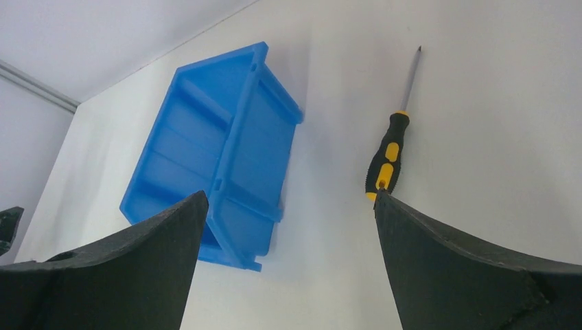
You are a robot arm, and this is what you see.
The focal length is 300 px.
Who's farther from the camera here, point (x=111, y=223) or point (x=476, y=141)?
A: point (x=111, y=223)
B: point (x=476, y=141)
A
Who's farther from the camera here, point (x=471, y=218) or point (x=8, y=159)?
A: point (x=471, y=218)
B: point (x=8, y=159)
B
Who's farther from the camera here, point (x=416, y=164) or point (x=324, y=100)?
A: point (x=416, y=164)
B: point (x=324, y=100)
B
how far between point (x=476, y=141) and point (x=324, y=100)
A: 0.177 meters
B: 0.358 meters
A
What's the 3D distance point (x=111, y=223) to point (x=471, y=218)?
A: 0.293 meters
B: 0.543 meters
B
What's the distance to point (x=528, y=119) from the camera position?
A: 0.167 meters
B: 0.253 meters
B
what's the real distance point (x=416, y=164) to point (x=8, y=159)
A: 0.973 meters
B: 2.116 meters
A
